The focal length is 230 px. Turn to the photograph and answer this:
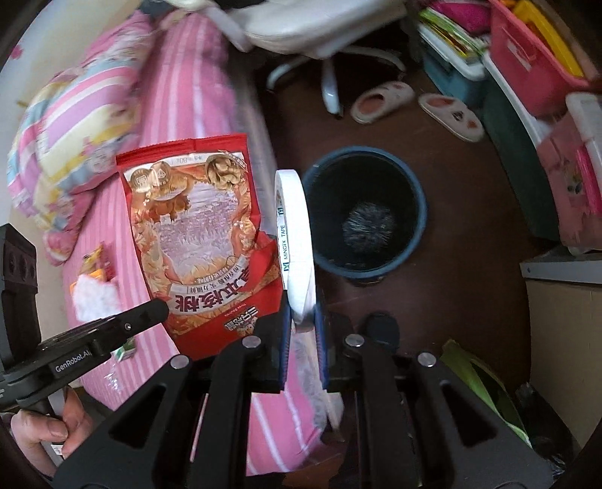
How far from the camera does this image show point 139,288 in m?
0.397

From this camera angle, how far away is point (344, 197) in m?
0.640

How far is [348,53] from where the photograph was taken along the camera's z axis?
0.707 meters

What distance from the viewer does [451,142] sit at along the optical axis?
0.603 meters

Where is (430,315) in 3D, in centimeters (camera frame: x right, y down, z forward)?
(39.7, 22.4, 60.6)

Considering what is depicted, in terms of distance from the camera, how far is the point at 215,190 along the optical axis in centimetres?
19.3

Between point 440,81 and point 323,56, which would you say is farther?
point 440,81

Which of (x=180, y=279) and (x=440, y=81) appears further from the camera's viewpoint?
(x=440, y=81)

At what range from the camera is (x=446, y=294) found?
0.593 metres

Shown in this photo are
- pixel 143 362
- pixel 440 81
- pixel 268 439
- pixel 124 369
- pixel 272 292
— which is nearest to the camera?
pixel 272 292

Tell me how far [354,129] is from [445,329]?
2.412 ft

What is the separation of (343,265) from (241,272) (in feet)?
1.002

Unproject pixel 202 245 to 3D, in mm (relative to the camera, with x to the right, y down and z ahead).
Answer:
(-81, 3, 178)

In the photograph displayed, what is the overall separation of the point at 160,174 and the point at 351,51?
2.781 ft

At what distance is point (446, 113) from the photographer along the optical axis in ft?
1.865

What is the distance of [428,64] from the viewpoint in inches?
21.77

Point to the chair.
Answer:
[323, 22]

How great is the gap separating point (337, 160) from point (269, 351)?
0.449m
